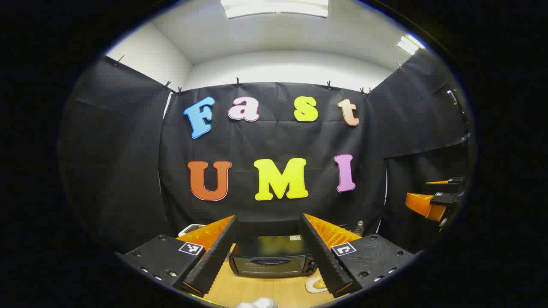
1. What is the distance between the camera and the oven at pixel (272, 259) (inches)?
17.5 inches
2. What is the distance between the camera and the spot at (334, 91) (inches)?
36.9 inches
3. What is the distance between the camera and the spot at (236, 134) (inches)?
33.0 inches
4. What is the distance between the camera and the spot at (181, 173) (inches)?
28.5 inches
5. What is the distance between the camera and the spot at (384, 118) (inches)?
27.6 inches
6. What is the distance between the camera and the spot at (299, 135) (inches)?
34.1 inches
